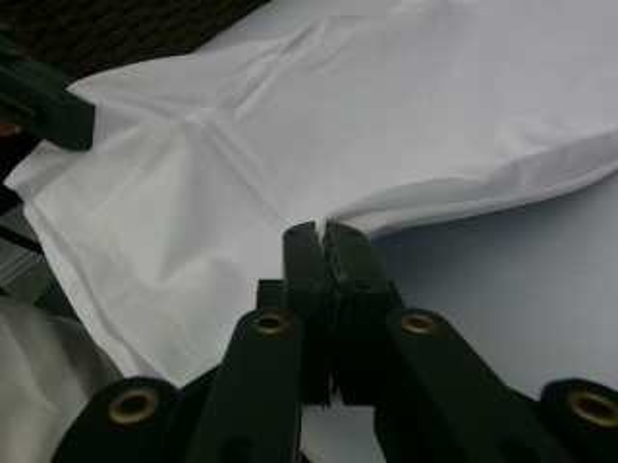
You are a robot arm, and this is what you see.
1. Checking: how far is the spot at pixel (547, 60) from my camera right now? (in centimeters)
23.9
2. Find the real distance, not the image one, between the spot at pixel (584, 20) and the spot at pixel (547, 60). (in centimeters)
4.5
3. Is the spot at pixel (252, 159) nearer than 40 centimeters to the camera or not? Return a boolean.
True
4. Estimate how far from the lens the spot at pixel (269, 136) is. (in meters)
0.209
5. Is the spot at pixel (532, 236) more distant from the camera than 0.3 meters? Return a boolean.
False
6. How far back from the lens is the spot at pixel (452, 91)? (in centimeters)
23.1
